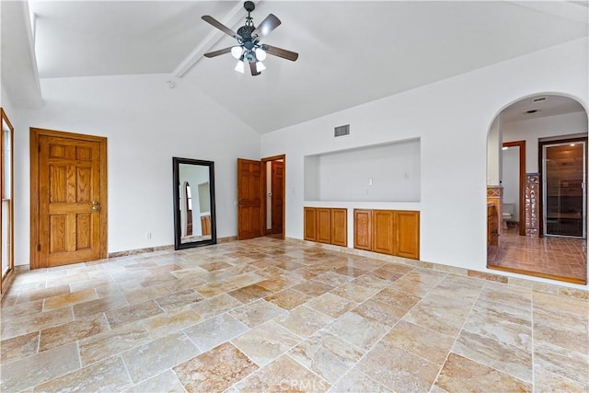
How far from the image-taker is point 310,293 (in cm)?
290

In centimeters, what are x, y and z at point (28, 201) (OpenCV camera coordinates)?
(-403, 7, 386)

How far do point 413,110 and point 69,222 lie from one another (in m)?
5.91

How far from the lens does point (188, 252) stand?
499 centimetres

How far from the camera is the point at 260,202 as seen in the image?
6.82 metres

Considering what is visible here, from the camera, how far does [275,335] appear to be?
2.04 m

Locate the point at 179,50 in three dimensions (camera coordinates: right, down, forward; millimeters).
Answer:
(-1909, -2438, 4230)

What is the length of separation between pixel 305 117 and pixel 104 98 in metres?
3.77

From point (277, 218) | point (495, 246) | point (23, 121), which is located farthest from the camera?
point (277, 218)

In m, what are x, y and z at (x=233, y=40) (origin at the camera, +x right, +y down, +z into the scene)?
(-0.95, -2.42, 3.95)

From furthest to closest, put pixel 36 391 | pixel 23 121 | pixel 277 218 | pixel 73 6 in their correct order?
1. pixel 277 218
2. pixel 23 121
3. pixel 73 6
4. pixel 36 391

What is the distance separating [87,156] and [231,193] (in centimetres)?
284

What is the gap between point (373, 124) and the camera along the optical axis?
4578mm

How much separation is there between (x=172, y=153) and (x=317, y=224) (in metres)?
3.42

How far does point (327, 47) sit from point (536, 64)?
2555 millimetres

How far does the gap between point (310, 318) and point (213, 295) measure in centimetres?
119

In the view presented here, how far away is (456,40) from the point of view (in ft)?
10.1

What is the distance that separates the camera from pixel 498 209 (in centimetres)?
529

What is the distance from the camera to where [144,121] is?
16.1 ft

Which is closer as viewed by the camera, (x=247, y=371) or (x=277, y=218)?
(x=247, y=371)

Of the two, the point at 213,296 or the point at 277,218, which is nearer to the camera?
the point at 213,296

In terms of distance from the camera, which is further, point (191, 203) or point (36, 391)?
point (191, 203)

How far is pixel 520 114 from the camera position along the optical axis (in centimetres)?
569
